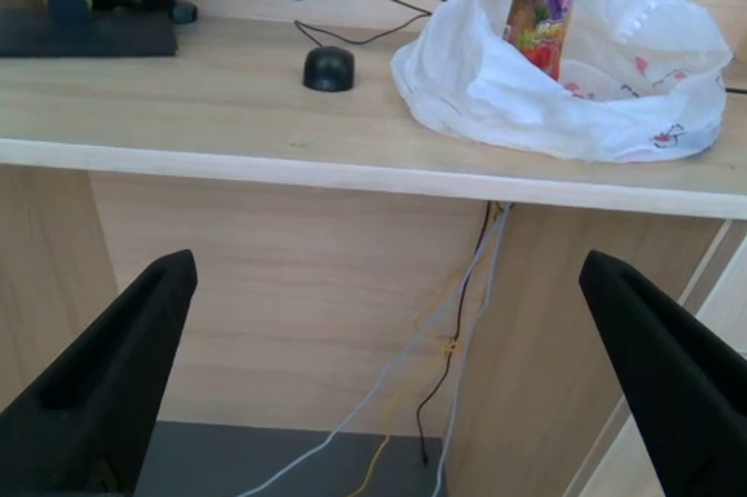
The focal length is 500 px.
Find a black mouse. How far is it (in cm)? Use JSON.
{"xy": [330, 63], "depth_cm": 47.9}
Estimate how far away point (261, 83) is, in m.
0.487
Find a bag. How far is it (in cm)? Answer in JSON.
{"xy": [630, 108], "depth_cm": 33.0}
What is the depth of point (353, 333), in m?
1.058
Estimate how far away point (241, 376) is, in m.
1.168
